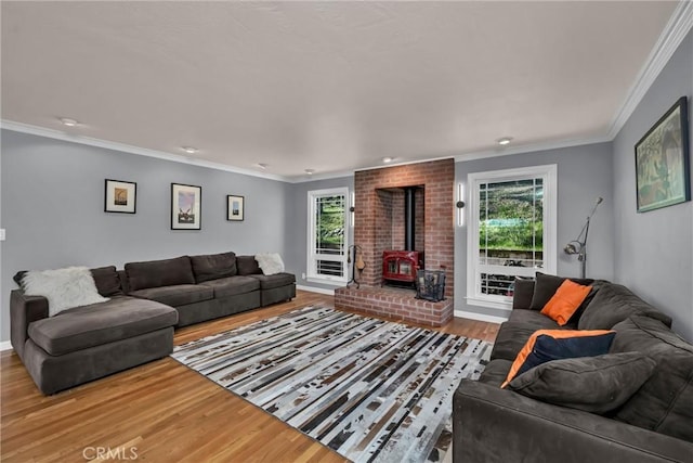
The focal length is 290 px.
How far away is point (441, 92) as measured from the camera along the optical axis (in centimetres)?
240

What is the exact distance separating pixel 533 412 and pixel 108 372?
3.21 m

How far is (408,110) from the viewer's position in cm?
275

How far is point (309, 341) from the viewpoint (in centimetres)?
341

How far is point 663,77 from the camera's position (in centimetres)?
190

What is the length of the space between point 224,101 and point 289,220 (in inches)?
162

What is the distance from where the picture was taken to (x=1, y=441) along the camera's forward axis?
1.79 metres

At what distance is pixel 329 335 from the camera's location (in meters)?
3.60

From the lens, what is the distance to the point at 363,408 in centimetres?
215

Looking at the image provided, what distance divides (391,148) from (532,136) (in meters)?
1.69

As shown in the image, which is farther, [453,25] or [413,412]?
[413,412]

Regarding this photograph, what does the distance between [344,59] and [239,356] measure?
9.32ft

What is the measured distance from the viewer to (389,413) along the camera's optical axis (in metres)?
2.09

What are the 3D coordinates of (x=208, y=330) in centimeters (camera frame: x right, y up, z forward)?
(-178, -127, 379)

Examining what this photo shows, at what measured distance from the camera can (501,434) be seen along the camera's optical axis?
3.76 ft

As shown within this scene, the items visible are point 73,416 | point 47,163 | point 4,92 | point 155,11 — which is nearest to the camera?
point 155,11

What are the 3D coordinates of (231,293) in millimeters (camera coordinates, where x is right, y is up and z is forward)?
(-1713, -917, 4371)

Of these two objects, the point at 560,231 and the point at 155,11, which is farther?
the point at 560,231

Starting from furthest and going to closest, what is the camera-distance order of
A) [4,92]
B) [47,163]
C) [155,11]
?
[47,163] → [4,92] → [155,11]

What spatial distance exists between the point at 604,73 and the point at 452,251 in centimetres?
282

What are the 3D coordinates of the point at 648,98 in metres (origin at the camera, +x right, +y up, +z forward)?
(2.24, 0.99, 2.18)

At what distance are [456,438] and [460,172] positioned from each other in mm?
3883

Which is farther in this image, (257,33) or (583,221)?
(583,221)
